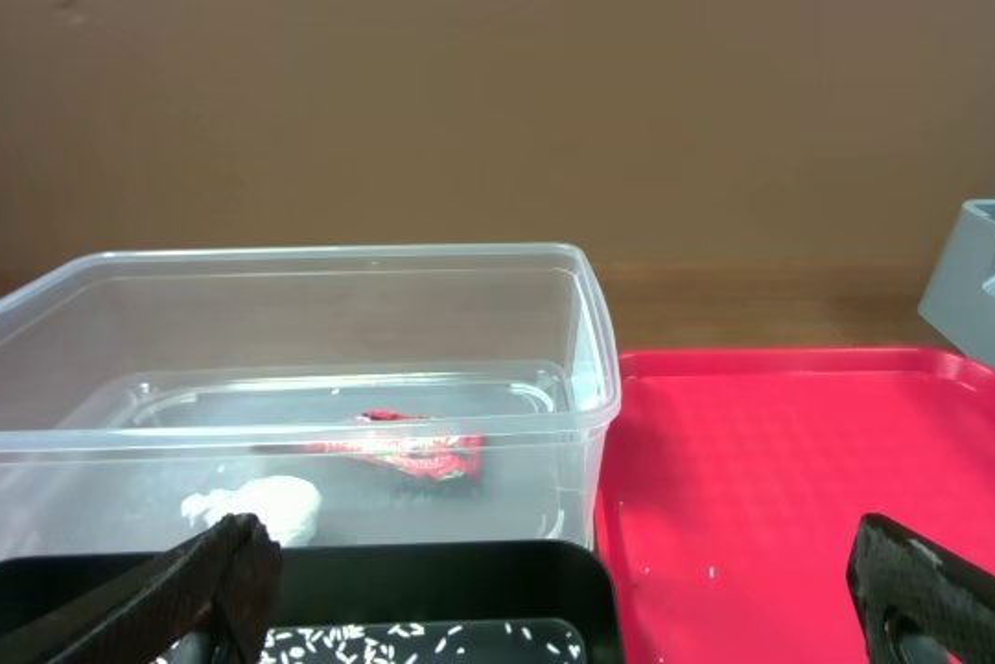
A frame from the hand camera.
how far do I still have to push forward to be even with the red tray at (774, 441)
Report lengths in cm.
To be level with the red tray, the gripper must still advance 23.9 cm.
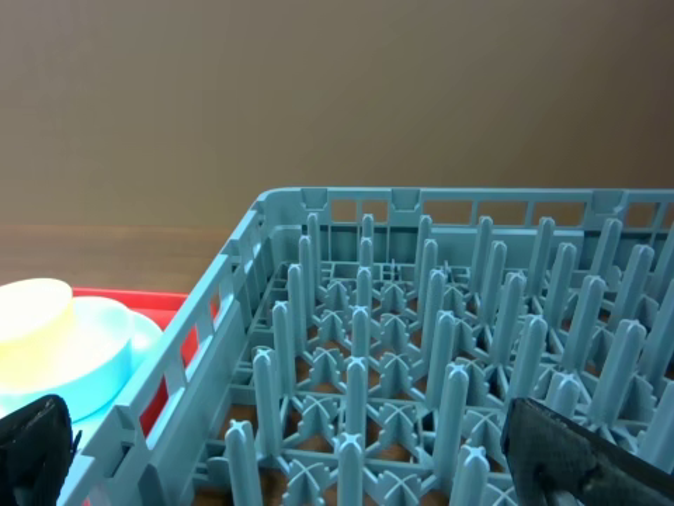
how far do I still have to push forward to be even with the red tray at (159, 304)
Report lengths in cm.
To be level with the red tray, the gripper must still advance 33.1 cm.
